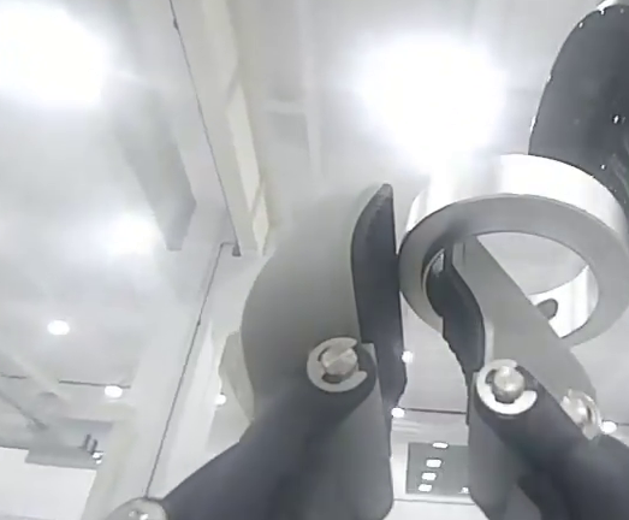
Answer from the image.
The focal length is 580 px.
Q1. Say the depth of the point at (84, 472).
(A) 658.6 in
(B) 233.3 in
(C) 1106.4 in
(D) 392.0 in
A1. B

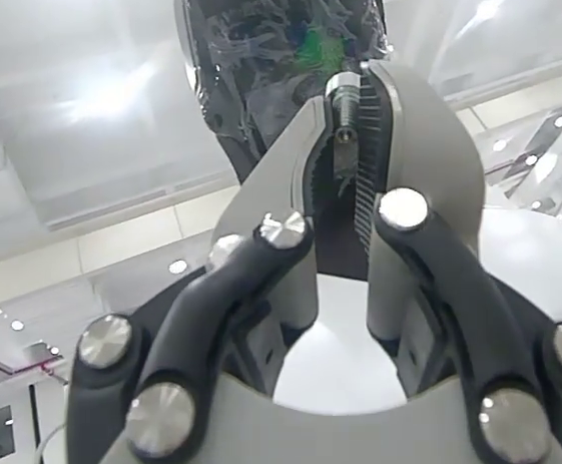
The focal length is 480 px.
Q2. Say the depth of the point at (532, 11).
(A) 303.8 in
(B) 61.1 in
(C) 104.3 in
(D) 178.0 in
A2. D

